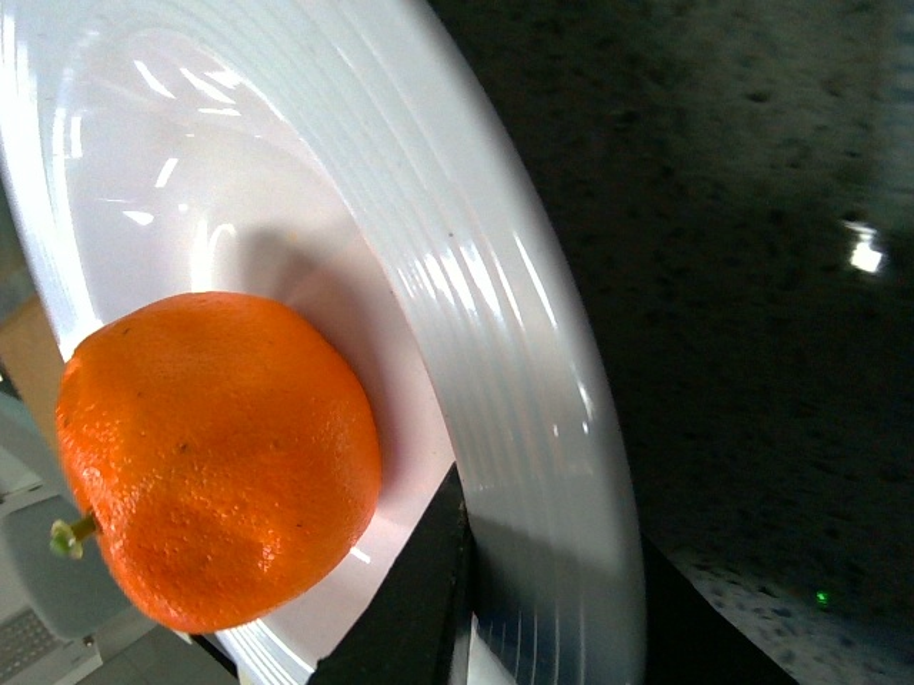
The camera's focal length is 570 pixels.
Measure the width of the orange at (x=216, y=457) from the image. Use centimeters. About 6.6 cm, judging by the image.
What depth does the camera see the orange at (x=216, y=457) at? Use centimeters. 10.5 cm or so.
